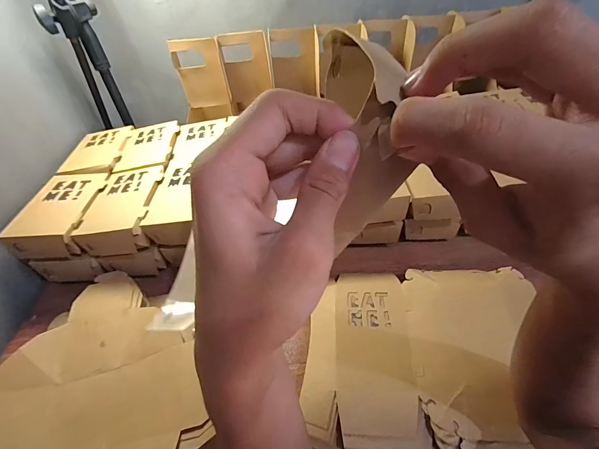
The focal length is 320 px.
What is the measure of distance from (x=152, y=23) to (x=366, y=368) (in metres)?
0.792

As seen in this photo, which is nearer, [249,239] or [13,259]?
[249,239]

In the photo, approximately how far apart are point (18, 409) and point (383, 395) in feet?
1.309

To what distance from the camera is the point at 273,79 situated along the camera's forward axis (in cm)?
70.7

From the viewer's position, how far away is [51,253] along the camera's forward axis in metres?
0.463

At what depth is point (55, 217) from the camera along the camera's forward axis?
0.467 m

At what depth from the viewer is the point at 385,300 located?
425 millimetres

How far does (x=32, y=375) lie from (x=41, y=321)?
11.4cm

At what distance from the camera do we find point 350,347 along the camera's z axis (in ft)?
1.258

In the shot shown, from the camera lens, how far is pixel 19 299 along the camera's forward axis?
489 millimetres

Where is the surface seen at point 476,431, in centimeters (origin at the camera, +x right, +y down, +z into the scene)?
(17.9, 20.9, 31.4)

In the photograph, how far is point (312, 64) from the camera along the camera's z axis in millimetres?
690

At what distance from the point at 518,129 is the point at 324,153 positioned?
7.1cm

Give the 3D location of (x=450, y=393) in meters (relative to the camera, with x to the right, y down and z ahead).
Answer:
(0.162, 0.182, 0.336)

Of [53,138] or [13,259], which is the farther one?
[53,138]

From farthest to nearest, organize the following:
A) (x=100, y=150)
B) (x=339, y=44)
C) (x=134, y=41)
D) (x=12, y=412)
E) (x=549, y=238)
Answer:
(x=134, y=41) → (x=339, y=44) → (x=100, y=150) → (x=12, y=412) → (x=549, y=238)

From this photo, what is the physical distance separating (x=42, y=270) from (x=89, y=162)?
194 mm

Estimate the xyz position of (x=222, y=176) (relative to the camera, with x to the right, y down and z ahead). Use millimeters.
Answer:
(-28, -18, 120)

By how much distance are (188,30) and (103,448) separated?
30.19 inches

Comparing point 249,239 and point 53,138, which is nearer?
point 249,239

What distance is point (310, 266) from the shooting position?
12.2 centimetres

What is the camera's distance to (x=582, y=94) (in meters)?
0.101

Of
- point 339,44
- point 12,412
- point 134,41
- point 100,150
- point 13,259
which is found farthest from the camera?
point 134,41
